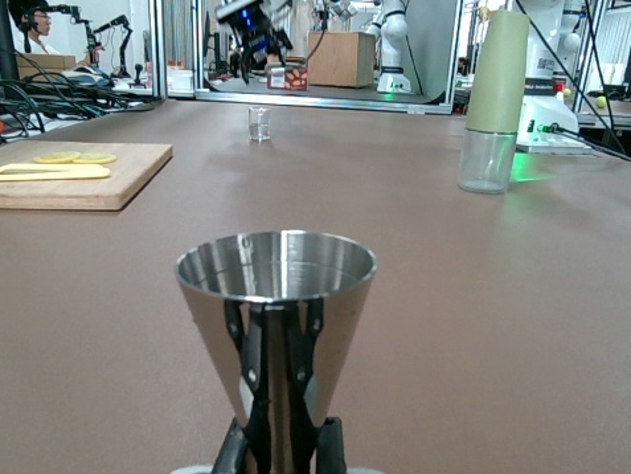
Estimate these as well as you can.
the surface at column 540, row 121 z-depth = 43.2 inches
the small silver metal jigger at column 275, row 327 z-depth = 4.1 inches
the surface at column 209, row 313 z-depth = 4.3 inches
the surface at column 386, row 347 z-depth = 12.1 inches
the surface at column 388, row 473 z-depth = 8.3 inches
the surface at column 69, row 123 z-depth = 47.5 inches
